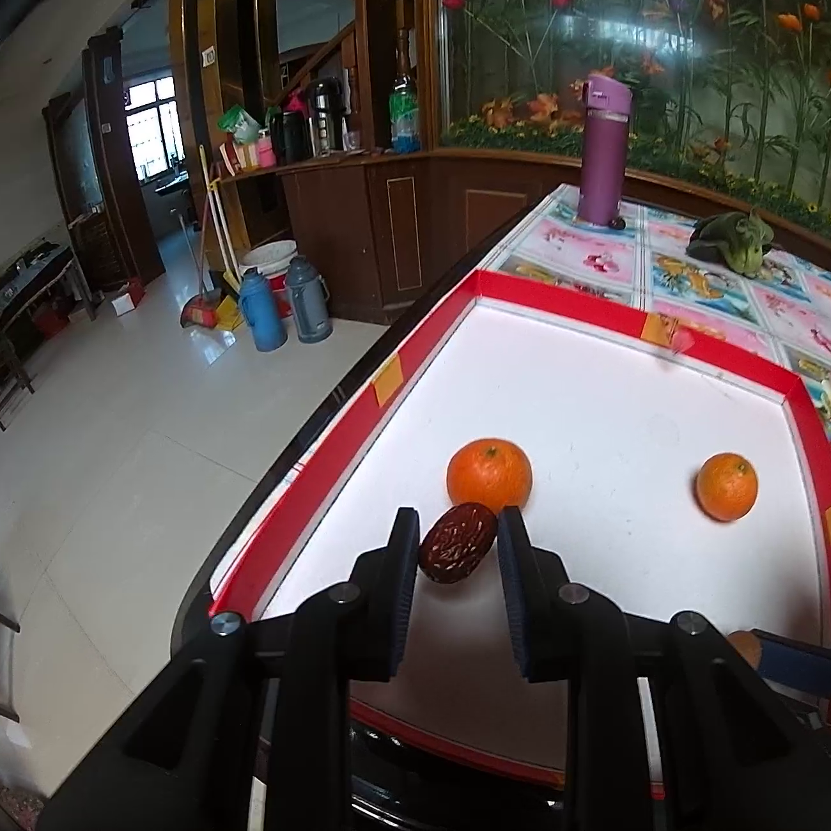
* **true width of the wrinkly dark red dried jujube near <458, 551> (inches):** 0.7
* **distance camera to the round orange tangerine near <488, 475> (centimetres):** 14.1
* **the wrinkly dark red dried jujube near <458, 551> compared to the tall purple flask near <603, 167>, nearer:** wrinkly dark red dried jujube
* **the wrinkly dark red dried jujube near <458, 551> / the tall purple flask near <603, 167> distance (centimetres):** 52.7
